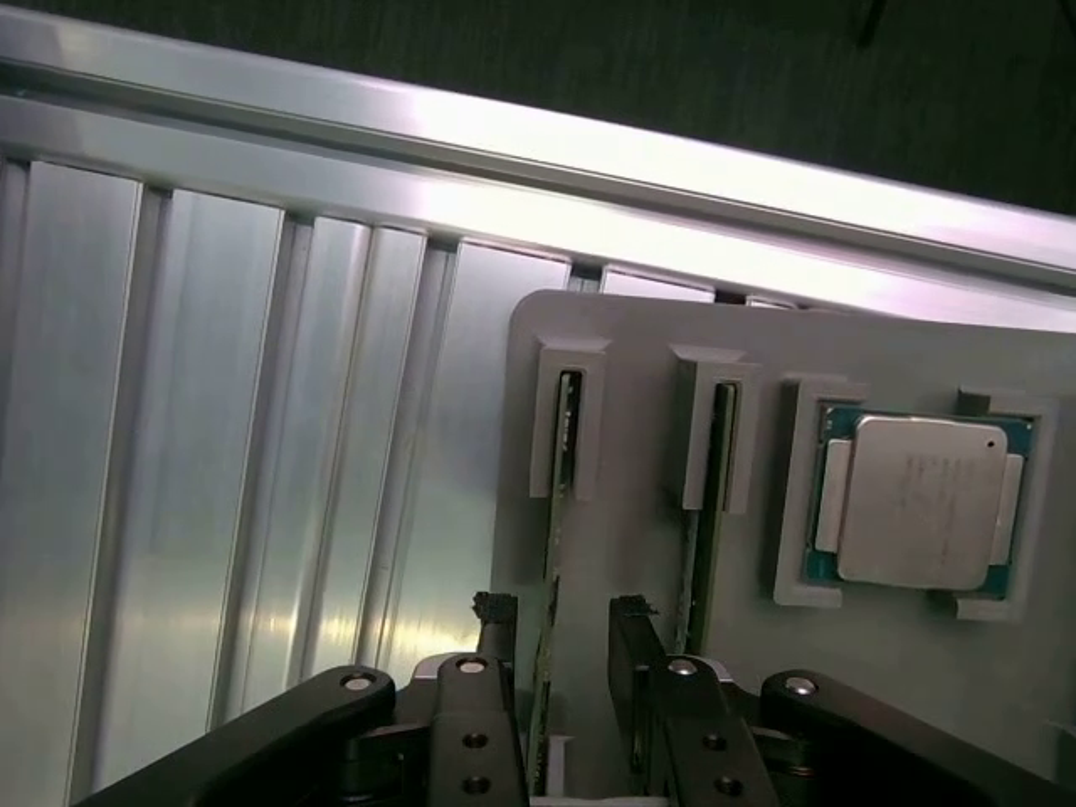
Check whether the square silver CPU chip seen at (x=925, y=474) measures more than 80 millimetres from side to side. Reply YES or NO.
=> NO.
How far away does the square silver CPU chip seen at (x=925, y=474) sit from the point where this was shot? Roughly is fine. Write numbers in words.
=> One hundred sixty-one millimetres.
